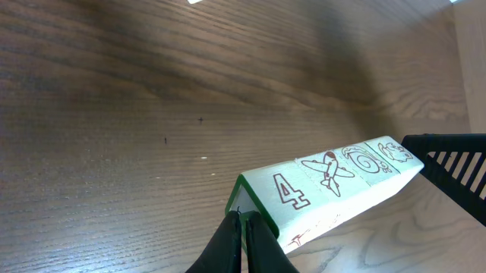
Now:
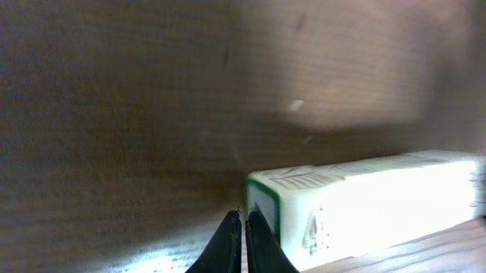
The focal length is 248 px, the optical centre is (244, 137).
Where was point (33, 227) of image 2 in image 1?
[81, 227]
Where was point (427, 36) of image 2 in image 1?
[276, 112]
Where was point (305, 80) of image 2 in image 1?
[207, 145]
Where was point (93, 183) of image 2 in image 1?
[107, 205]
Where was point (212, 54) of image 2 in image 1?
[158, 140]
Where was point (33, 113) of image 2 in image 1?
[82, 175]
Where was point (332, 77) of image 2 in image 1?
[222, 141]
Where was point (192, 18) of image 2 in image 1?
[148, 126]
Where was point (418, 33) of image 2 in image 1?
[270, 112]
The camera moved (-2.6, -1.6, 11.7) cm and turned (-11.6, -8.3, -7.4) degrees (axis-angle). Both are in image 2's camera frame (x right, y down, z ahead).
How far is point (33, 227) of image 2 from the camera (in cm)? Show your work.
Match in image 1: (81, 227)
Lens distortion: small
With the camera's turn undone = (81, 227) rotated by (11.6, 8.3, 7.4) degrees = (128, 152)
Shift in x = 128 - 33 = 95 px
Pixels from centre = 128 - 244 = -116 px
Depth = (focal length * move right - pixels from centre * move ahead) / shift = (248 * (-2.6) - (-116) * 11.7) / 95 = (-644.8 - (-1357.2)) / 95 = 712.4 / 95 = 7.5 cm
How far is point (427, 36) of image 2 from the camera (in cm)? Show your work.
Match in image 1: (276, 112)
Lens distortion: small
With the camera's turn undone = (276, 112) rotated by (11.6, 8.3, 7.4) degrees = (322, 65)
Shift in x = 322 - 427 = -105 px
Pixels from centre = 322 - 244 = 78 px
Depth = (focal length * move right - pixels from centre * move ahead) / shift = (248 * (-2.6) - 78 * 11.7) / (-105) = (-644.8 - 912.6) / (-105) = -1557.4 / (-105) = 14.8 cm
